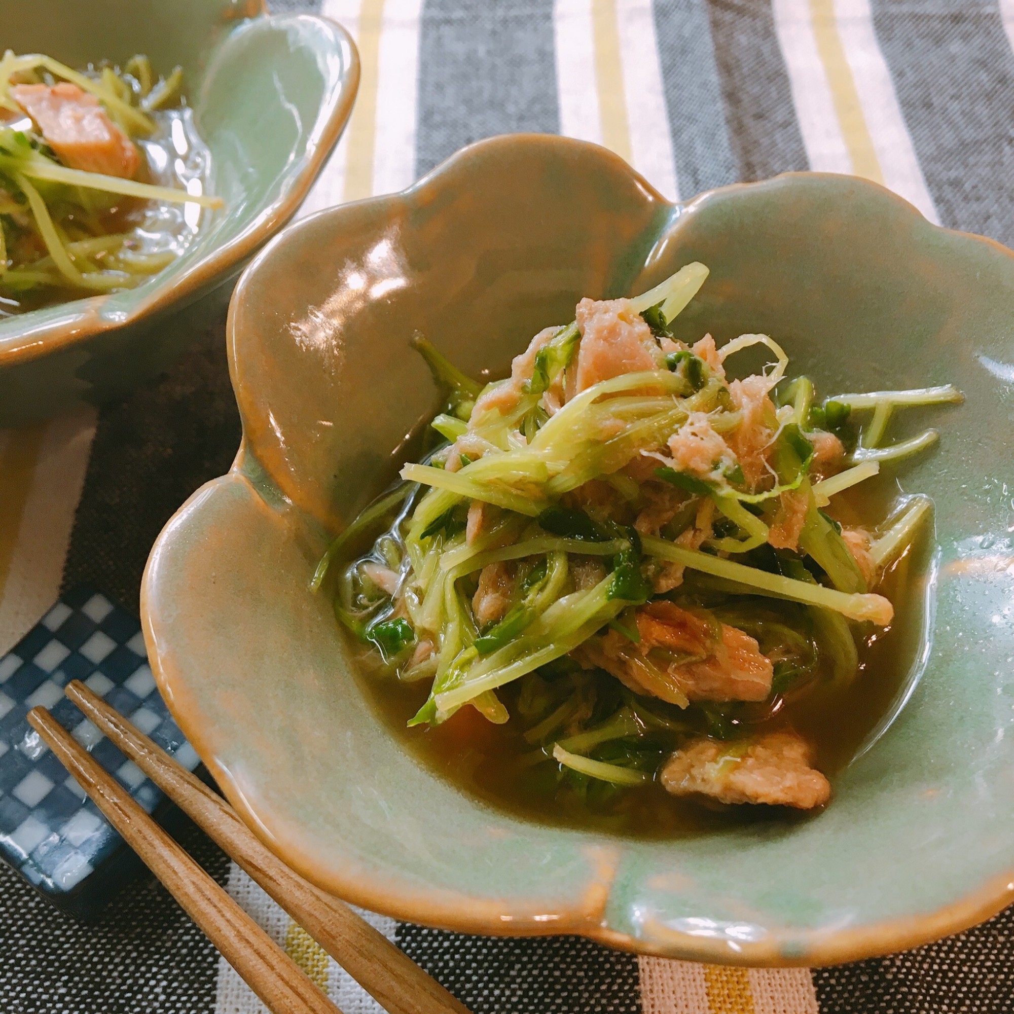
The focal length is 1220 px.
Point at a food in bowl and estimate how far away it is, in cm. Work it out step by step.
Pixel: (638, 577)
Edges: (349, 627), (927, 516)
Size in the image = √((927 - 349)² + (627 - 516)²) = 589 px
Physical size ≈ 8.3 cm
Distance from the camera = focal length · physical size / size in the image = 1220 · 8.3 / 589 = 17.2 cm
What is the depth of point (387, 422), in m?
0.194
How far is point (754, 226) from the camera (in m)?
0.192
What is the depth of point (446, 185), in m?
0.190
